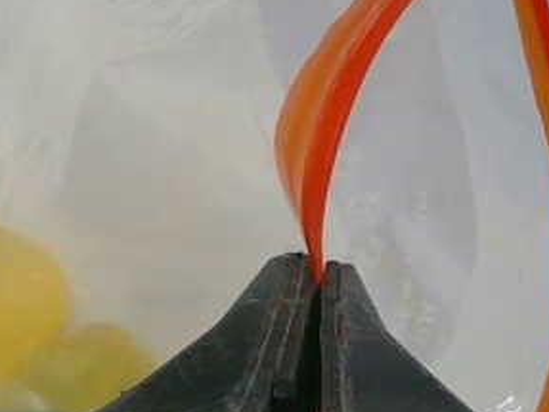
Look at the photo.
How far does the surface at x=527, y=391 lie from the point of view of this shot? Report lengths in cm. 44.3 centimeters
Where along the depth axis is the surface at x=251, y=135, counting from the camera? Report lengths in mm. 427 millimeters
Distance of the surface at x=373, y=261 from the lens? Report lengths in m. 0.435 meters
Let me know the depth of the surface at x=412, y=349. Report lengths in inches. 16.8 inches
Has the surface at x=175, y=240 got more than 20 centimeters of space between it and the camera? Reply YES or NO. YES
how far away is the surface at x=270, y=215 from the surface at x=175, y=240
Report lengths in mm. 49 millimeters
